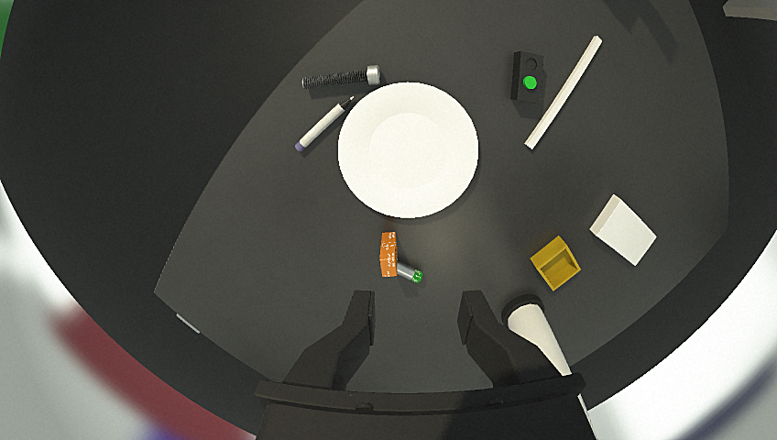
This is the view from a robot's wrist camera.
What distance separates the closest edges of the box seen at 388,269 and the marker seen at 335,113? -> 17.0cm.
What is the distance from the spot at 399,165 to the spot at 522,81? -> 20.0cm.
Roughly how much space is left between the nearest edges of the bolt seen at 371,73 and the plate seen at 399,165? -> 0.5cm.
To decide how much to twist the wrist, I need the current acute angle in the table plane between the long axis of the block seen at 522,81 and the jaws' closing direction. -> 89 deg.
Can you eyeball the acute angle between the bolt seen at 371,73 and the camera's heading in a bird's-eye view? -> 83 deg.
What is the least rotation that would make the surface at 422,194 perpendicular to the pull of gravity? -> 21 deg.
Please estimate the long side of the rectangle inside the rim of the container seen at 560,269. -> 6.7cm.
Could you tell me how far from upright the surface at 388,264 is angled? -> 89 deg.
